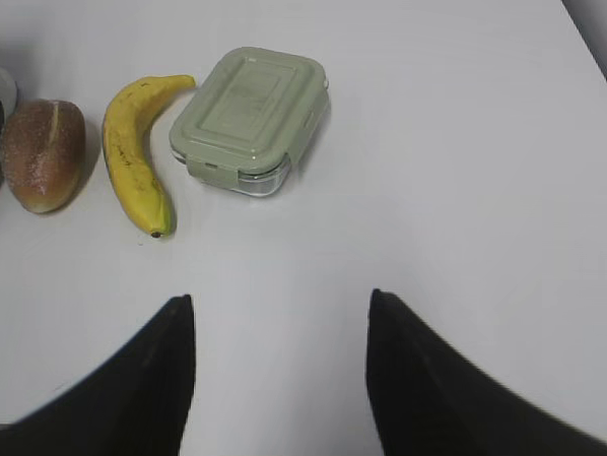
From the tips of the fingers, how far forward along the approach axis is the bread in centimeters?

31.2 centimetres

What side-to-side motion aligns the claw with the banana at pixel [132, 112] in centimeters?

Left by 12.7 centimetres

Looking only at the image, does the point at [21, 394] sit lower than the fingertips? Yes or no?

Yes

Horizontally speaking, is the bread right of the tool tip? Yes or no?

No

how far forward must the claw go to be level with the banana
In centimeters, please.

36.2 centimetres

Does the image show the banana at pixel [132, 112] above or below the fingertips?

Above

